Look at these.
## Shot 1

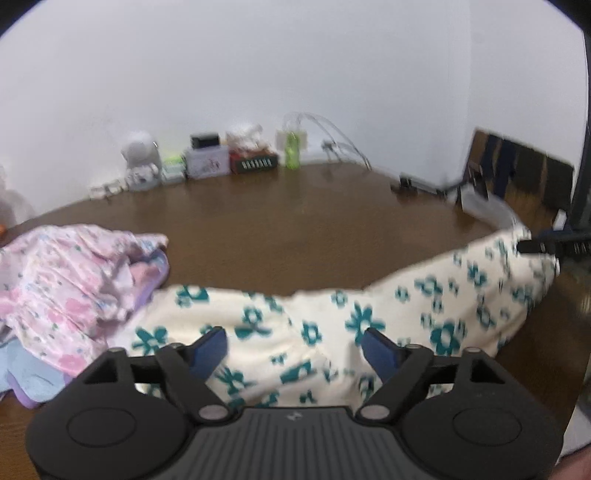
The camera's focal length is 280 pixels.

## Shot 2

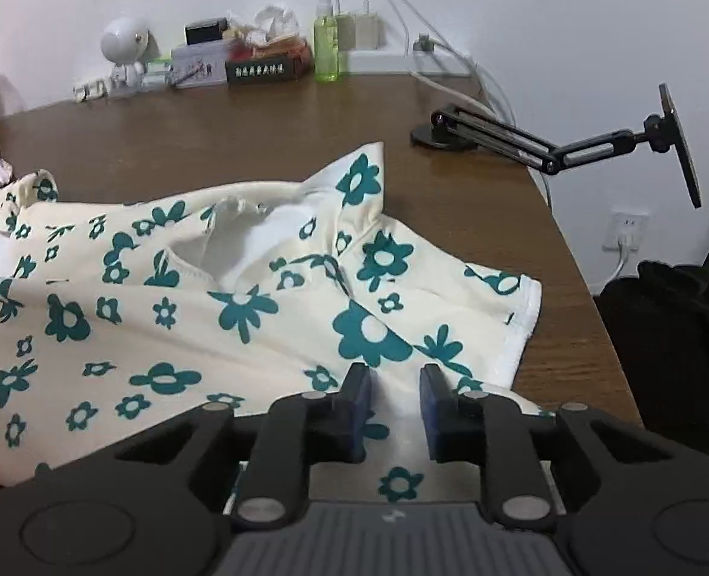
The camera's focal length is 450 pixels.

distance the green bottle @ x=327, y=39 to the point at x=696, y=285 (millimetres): 563
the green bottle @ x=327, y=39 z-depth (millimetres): 554
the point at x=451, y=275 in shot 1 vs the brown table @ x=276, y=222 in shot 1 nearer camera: point at x=451, y=275 in shot 1
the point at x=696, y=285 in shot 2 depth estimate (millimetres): 409
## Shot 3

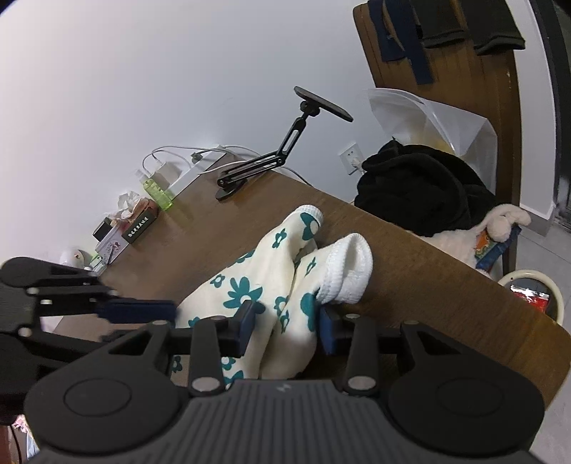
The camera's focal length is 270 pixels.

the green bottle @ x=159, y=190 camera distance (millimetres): 612
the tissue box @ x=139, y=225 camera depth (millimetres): 614
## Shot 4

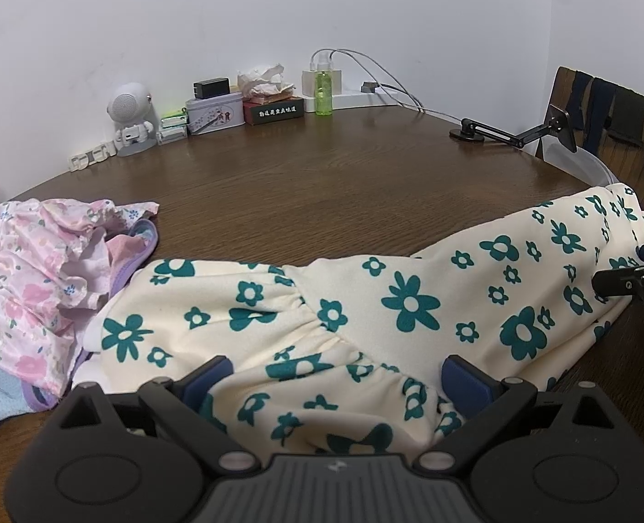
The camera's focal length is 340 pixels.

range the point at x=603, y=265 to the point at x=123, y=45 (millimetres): 778
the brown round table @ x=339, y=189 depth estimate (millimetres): 348
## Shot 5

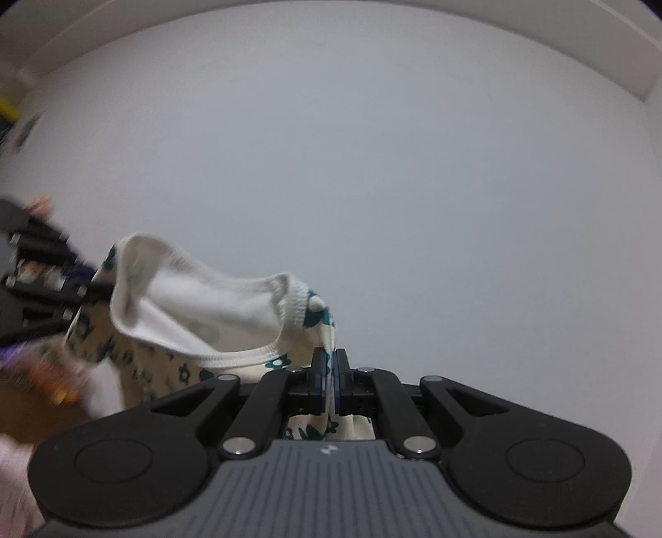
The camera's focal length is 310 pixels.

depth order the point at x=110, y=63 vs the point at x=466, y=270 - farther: point at x=110, y=63
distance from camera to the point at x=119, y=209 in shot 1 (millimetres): 462
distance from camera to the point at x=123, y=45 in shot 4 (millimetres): 483
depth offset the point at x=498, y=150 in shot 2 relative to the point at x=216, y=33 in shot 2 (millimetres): -238
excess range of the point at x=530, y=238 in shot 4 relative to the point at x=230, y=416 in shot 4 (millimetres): 95
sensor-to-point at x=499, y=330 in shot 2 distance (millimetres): 186
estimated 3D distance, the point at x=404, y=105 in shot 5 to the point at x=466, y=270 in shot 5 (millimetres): 408
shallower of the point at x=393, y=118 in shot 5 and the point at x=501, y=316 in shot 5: point at x=501, y=316 in shot 5
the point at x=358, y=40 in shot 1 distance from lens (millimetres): 620
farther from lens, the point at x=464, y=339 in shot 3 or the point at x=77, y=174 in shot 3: point at x=77, y=174 in shot 3
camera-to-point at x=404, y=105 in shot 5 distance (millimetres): 632
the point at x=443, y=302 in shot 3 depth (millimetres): 139
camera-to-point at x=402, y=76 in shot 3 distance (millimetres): 539
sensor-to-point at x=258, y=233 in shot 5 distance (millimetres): 633
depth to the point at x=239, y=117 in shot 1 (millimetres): 630
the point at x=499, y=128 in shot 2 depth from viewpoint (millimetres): 364
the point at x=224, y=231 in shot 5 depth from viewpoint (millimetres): 648
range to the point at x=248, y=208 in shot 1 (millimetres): 438
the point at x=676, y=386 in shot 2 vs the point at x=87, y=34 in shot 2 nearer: point at x=676, y=386 in shot 2
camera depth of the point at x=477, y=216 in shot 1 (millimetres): 469
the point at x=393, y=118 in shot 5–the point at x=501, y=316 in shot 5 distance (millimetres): 482
